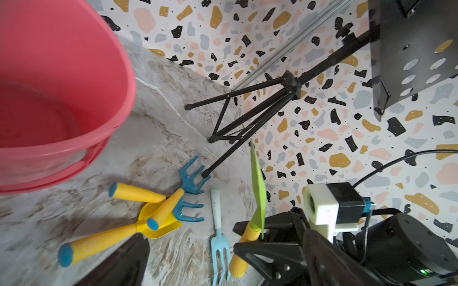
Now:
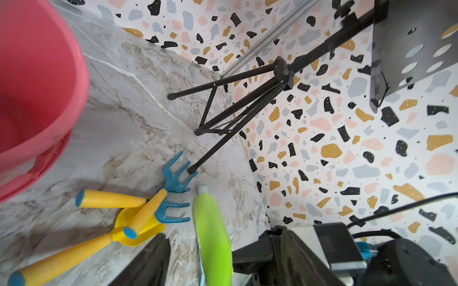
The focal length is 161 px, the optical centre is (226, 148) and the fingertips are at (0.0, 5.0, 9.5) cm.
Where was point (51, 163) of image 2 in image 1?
[97, 155]
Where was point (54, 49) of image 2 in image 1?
[111, 64]
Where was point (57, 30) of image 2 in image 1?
[114, 49]
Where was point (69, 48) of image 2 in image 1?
[123, 63]
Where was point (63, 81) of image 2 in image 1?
[114, 89]
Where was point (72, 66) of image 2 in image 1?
[125, 76]
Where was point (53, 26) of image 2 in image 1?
[113, 47]
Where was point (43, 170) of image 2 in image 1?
[92, 159]
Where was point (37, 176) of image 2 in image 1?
[87, 164]
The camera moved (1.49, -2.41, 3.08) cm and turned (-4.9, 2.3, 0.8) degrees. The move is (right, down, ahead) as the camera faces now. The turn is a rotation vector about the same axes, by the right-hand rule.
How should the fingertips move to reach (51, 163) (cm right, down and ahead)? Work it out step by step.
Same point in image 1: (97, 155)
Lens distortion: small
Without the rotation = (97, 155) rotated by (4.9, -2.3, -0.8) degrees = (86, 143)
Disparity in x = 86 − 51 = 35 px
Pixels from centre = 86 − 226 = -140 px
Depth = (focal length × move right − pixels from centre × move ahead) ÷ disparity = (161 × 1.49 − (-140) × 3.08) ÷ 35 = (239.89 − (-431.2)) ÷ 35 = 671.09 ÷ 35 = 19.2 cm
Right of the camera ≈ -21.0 cm
Down from the camera ≈ 1.6 cm
From the fingertips = (right, down, depth) − fingertips = (-21.0, 1.6, 19.2) − (0.0, 5.0, 9.5) = (-21.0, -3.4, 9.7) cm
Between the fingers? no
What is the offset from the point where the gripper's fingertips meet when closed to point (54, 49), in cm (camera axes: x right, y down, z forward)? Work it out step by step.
Same point in image 1: (111, 64)
Lens distortion: small
Without the rotation = (111, 64) rotated by (4.9, -2.3, -0.8) degrees = (93, 44)
Disparity in x = 93 − 54 = 39 px
Pixels from centre = 93 − 226 = -133 px
Depth = (focal length × move right − pixels from centre × move ahead) ÷ disparity = (161 × 1.49 − (-133) × 3.08) ÷ 39 = (239.89 − (-409.64)) ÷ 39 = 649.53 ÷ 39 = 16.7 cm
Right of the camera ≈ -17.8 cm
Down from the camera ≈ -9.7 cm
From the fingertips = (right, down, depth) − fingertips = (-17.8, -9.7, 16.7) − (0.0, 5.0, 9.5) = (-17.8, -14.7, 7.2) cm
Between the fingers? no
